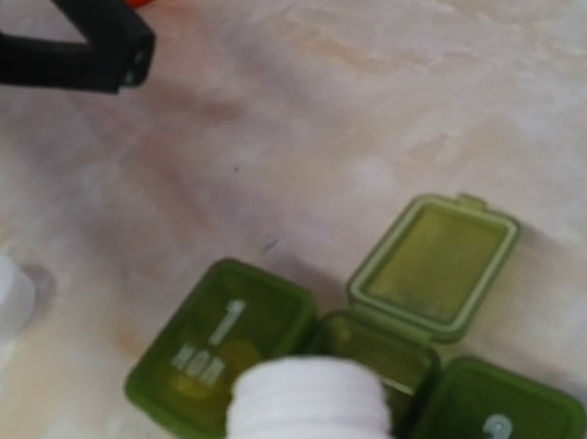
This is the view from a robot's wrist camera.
Now determine: the surface at 580,296 or the surface at 389,13, which is farther from the camera? Answer: surface at 389,13
Is the surface at 507,118 located more distant from the camera compared to the surface at 176,116? Yes or no? Answer: No.
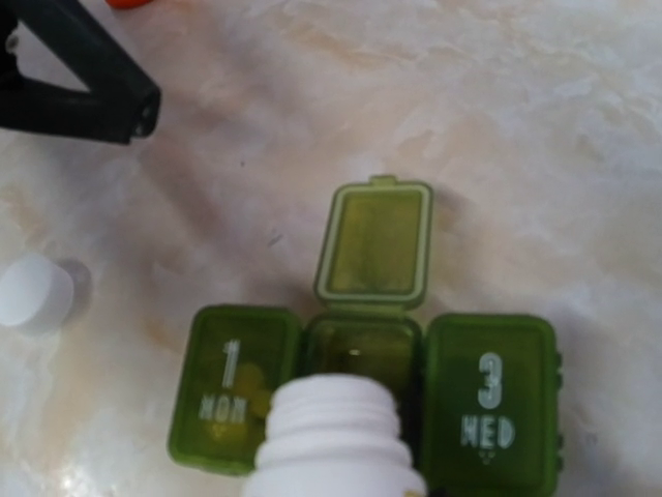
Now determine: the surface at 21,139 or the surface at 593,478, which is farther from the camera? Answer: surface at 21,139
Is the surface at 131,25 located more distant from the camera compared to the surface at 63,370? Yes or no? Answer: Yes.
